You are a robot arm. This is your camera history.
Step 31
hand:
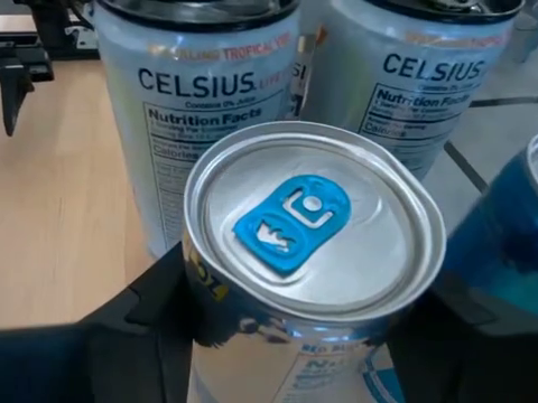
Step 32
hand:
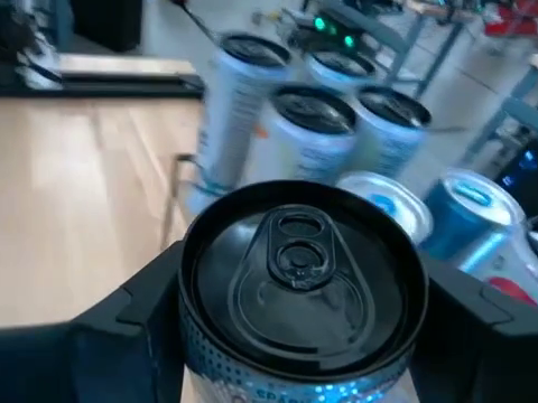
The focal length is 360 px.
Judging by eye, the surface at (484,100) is 162 in from the camera.
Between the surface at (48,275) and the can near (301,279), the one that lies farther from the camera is the surface at (48,275).
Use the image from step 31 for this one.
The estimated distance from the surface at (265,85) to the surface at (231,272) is 2 in.
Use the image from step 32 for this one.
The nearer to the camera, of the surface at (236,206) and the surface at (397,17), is the surface at (236,206).
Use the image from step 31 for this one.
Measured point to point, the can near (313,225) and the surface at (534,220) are 2 in apart.
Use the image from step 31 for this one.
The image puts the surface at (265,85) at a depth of 4 in.
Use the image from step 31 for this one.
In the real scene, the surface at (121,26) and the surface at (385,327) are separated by 3 in, point to point.
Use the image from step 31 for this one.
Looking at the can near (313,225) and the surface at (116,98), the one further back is the surface at (116,98).
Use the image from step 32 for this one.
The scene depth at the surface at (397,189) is 8 in.
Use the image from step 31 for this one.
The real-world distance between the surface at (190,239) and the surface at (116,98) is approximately 2 in.
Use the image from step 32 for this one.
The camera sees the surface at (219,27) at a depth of 139 in.
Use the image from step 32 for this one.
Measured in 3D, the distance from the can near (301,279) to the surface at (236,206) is 1 in.
